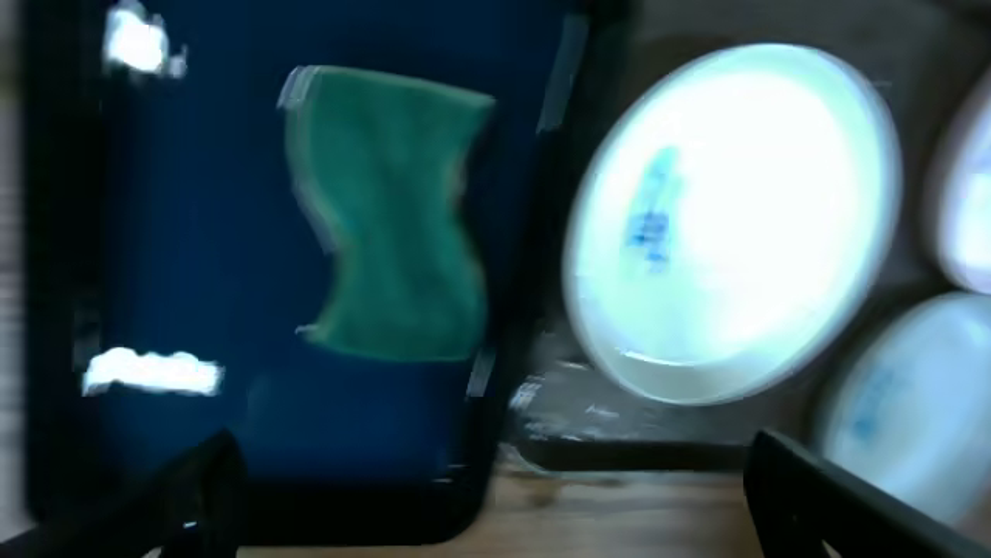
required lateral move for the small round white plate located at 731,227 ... right
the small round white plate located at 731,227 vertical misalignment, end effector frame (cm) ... down by 2.1
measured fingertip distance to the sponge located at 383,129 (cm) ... 13.1
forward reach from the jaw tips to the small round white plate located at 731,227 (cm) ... 18.4
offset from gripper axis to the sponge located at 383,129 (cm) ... left by 4.1, then up by 4.1
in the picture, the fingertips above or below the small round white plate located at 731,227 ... below
